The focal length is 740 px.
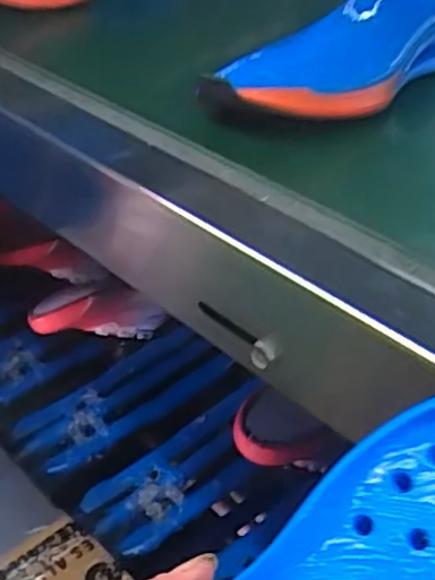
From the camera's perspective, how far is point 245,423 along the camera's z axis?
668 mm

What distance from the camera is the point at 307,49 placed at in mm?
521

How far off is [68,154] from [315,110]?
0.150 metres

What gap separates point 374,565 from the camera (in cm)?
25.5

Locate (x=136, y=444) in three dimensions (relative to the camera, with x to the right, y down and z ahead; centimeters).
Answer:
(-9.2, 17.7, 81.9)

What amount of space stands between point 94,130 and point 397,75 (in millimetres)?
188

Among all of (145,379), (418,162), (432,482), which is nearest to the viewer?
(432,482)

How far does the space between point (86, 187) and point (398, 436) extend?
281 mm

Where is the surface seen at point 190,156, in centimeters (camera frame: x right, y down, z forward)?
(-1.7, -7.7, 45.2)

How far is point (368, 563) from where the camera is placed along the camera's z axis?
0.256 m

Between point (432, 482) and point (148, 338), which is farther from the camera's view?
point (148, 338)

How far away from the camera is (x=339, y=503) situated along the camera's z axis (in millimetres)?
262

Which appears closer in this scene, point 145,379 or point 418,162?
point 418,162

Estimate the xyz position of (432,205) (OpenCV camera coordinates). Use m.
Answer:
(0.111, -0.042, 0.412)

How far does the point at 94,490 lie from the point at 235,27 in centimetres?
47.4

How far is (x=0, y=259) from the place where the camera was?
910 millimetres

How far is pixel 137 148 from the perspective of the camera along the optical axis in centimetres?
45.6

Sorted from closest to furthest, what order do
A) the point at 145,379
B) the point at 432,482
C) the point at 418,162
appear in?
1. the point at 432,482
2. the point at 418,162
3. the point at 145,379

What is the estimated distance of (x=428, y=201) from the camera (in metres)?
0.416

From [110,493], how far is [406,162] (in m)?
0.463

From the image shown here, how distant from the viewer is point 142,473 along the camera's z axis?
763mm

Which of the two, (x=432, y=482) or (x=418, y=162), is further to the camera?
(x=418, y=162)

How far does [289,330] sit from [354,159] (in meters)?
0.143
